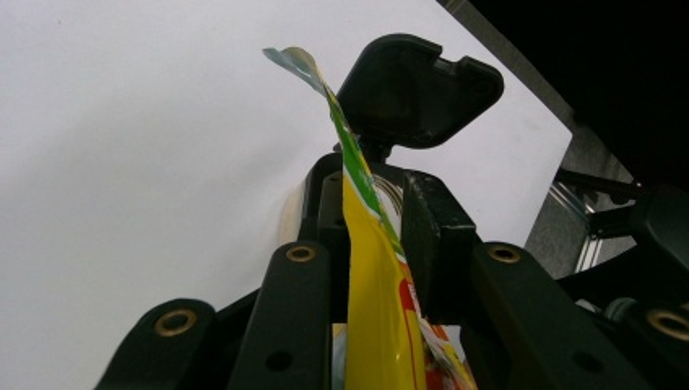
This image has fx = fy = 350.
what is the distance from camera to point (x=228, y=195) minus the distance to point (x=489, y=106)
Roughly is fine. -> Point (x=228, y=195) is farther by 3 inches.
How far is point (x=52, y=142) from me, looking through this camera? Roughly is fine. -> 9 inches from the camera.
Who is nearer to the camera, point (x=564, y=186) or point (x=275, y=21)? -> It looks like point (x=275, y=21) is nearer.
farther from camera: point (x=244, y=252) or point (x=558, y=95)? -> Farther: point (x=558, y=95)
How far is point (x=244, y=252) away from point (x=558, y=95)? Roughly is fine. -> Roughly 54 inches in a straight line.
